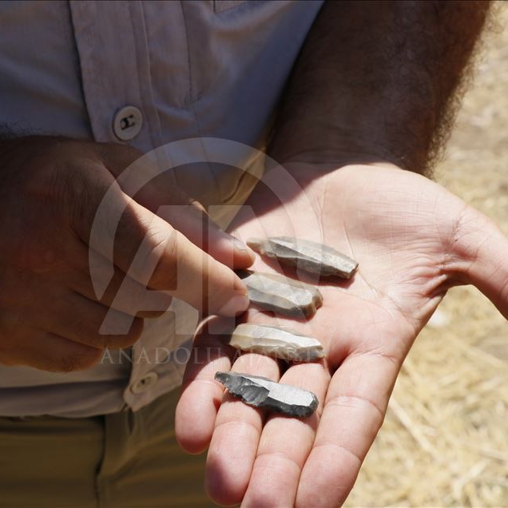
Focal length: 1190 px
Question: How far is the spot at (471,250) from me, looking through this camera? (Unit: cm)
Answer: 45.0 cm

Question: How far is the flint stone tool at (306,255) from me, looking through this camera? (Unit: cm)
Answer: 47.8 cm

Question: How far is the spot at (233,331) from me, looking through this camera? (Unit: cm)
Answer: 46.2 cm

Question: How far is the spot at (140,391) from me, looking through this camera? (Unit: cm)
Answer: 52.1 cm

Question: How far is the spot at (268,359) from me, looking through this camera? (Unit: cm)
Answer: 44.9 cm

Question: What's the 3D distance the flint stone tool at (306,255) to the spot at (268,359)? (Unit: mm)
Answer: 52 mm

